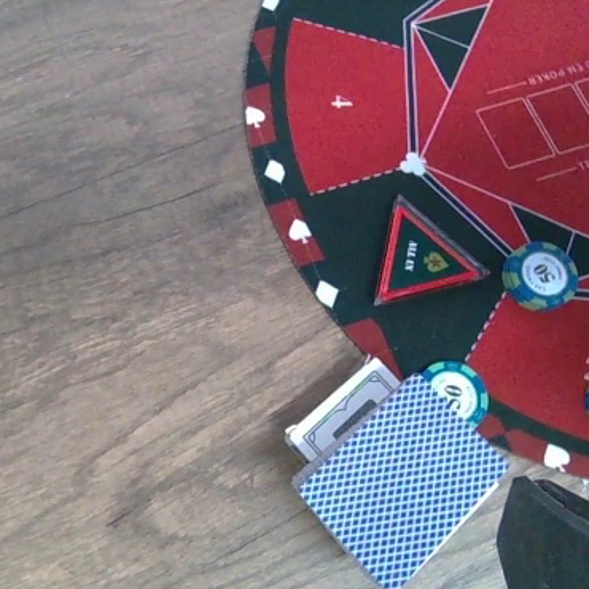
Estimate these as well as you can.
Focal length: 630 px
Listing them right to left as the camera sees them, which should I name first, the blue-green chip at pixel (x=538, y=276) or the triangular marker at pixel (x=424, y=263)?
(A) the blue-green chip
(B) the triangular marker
A
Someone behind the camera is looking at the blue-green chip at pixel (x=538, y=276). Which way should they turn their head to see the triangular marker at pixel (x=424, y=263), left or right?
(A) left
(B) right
A
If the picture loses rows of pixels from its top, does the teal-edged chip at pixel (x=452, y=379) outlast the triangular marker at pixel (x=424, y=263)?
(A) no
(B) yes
B
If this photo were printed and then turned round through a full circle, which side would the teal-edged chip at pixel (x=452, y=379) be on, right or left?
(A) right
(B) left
A
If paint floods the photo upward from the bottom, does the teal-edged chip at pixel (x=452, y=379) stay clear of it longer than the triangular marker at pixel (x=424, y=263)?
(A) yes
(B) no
B
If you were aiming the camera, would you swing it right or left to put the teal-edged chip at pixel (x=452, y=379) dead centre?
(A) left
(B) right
B
